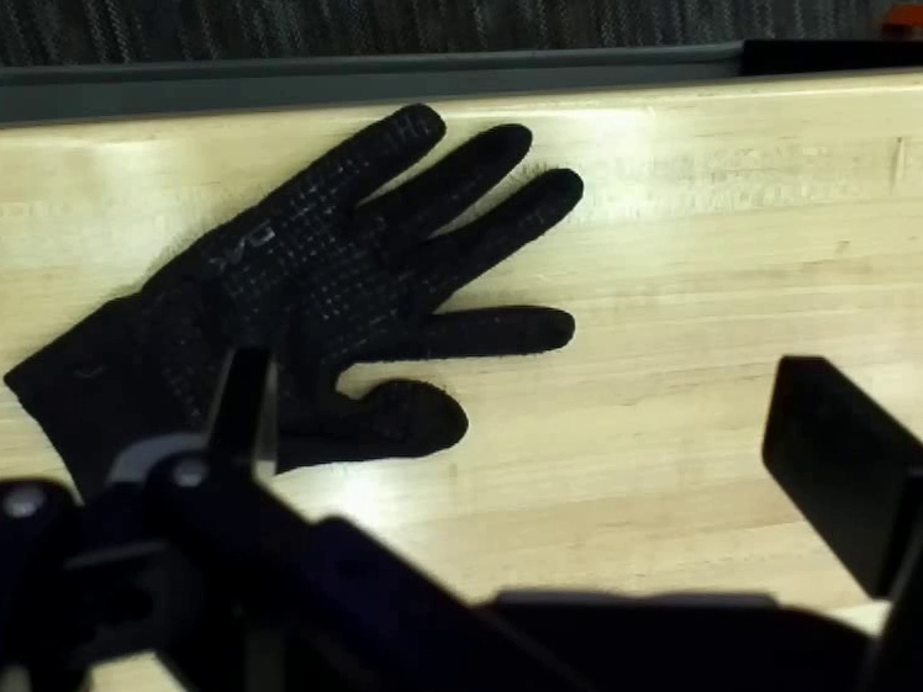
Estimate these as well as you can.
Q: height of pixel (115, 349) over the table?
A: About 17mm
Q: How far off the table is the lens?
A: About 351mm
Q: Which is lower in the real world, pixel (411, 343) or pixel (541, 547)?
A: Pixel (541, 547)
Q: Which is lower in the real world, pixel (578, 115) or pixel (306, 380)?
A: Pixel (578, 115)
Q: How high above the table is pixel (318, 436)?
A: About 19mm
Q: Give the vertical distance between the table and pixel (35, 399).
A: About 16mm
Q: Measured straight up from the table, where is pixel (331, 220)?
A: About 16mm
